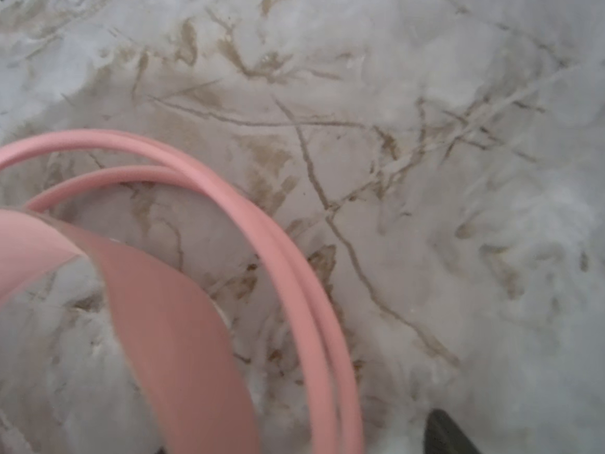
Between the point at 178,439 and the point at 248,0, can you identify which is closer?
the point at 178,439

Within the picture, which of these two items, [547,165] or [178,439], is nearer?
[178,439]

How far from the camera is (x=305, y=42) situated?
0.410ft

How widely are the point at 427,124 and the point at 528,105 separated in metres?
0.029

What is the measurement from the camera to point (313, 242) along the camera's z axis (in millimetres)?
117

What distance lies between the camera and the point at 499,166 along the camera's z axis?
101 mm

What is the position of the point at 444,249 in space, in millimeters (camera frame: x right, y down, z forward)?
(43, 7, 104)

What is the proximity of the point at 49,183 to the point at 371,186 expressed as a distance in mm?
140

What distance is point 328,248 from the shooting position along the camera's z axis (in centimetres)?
11.5

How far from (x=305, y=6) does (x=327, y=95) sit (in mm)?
33

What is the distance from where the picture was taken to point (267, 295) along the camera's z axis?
12.0 centimetres

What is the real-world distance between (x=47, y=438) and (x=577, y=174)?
0.207m

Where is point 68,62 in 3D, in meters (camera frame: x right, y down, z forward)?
(-0.103, -0.068, 0.161)

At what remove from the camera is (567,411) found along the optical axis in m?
0.090

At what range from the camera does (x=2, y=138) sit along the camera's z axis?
0.170 meters

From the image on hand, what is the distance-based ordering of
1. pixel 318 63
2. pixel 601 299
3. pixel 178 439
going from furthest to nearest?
pixel 318 63 → pixel 601 299 → pixel 178 439

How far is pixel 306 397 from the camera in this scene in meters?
0.112
